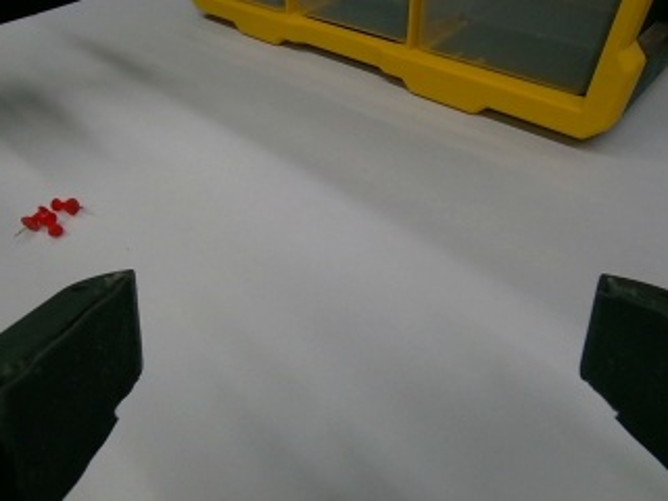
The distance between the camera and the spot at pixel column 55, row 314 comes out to 0.07 meters.
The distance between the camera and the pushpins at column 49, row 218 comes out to 0.24 meters.
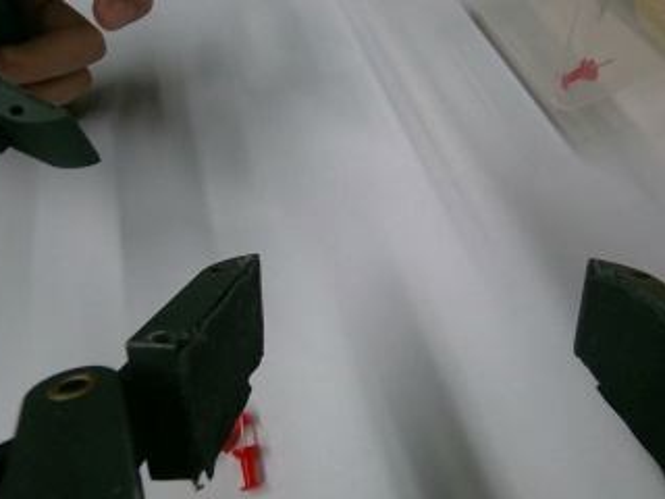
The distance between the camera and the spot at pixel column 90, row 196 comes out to 0.24 meters.
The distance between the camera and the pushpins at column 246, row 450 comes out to 0.16 meters.
